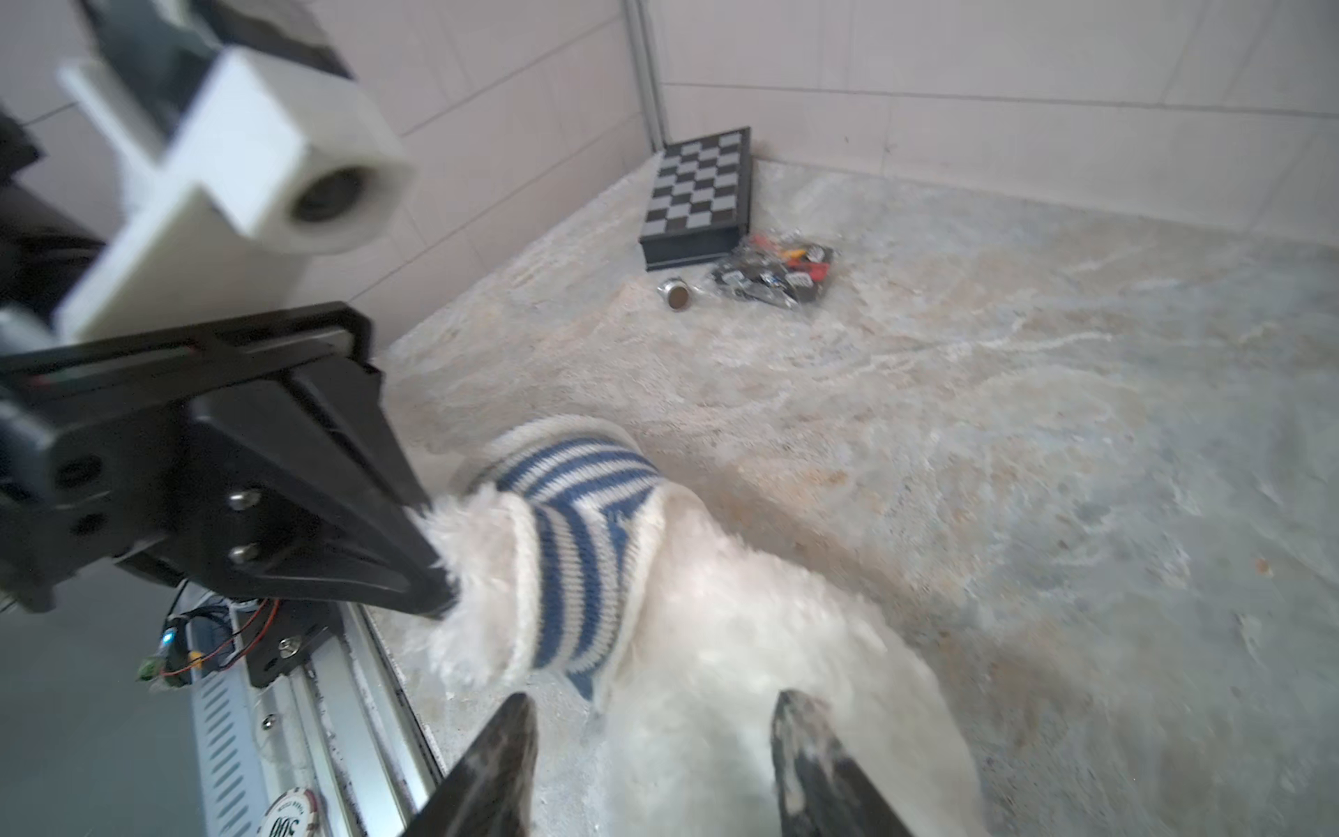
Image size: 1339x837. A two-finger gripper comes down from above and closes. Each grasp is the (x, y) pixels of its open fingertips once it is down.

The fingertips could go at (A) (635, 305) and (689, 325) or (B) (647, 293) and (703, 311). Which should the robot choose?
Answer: B

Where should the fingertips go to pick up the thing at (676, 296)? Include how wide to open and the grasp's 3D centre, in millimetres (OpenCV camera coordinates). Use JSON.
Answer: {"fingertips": [[653, 306], [699, 292]], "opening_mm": 52, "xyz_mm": [35, -155, 520]}

